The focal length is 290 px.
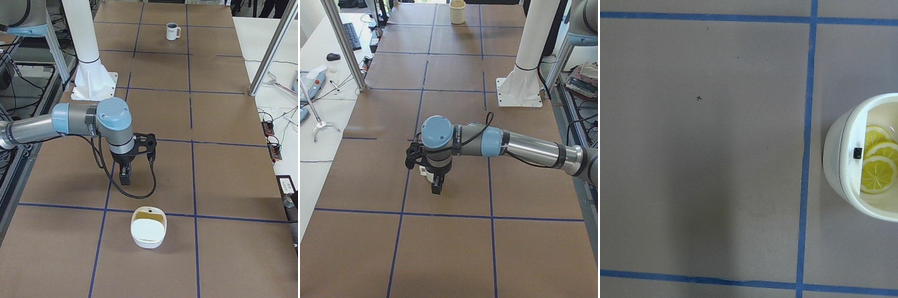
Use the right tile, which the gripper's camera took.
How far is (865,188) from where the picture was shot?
0.41 metres

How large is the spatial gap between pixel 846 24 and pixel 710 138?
0.27 metres

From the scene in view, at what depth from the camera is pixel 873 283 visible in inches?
16.63

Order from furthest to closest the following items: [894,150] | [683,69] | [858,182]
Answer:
1. [683,69]
2. [894,150]
3. [858,182]

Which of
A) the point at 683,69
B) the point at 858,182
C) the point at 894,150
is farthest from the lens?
the point at 683,69

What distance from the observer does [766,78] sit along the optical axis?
433 mm

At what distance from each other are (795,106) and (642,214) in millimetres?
286

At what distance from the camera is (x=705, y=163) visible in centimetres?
43.9

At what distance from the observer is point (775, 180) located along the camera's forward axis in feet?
1.42

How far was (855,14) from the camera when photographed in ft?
1.39

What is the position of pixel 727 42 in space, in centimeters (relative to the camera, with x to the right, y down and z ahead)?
(-3.3, -16.3, 43.7)

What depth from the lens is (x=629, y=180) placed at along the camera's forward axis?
44.6 centimetres

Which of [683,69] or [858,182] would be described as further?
[683,69]

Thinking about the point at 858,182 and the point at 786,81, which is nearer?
the point at 858,182

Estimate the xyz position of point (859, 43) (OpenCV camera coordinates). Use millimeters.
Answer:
(165, -158, 424)

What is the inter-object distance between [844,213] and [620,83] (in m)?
0.39

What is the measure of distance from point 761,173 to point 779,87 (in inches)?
5.24

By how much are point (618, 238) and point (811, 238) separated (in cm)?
29.4

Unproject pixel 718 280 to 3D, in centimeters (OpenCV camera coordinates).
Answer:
(-4.6, 20.0, 43.8)

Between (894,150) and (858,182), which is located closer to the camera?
(858,182)

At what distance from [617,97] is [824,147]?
32.2 cm

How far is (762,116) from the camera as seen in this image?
433mm

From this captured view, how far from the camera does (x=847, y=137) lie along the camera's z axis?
29.3 cm
